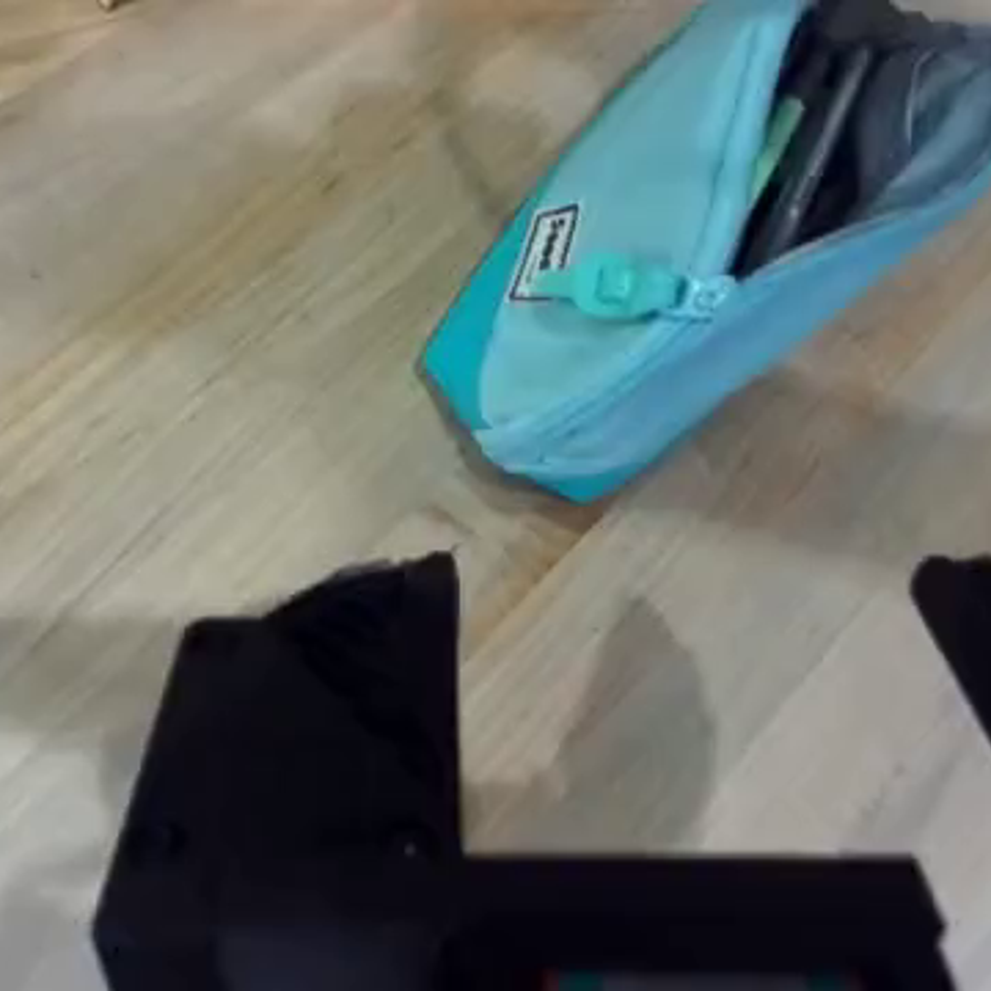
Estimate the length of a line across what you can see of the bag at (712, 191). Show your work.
True span ≈ 10.0 cm
Edges: (627, 84), (820, 325)
Span in the image = √((820 − 627)² + (325 − 84)²) = 309 px
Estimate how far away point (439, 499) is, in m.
0.328
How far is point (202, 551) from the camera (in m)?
0.303
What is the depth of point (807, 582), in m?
0.360
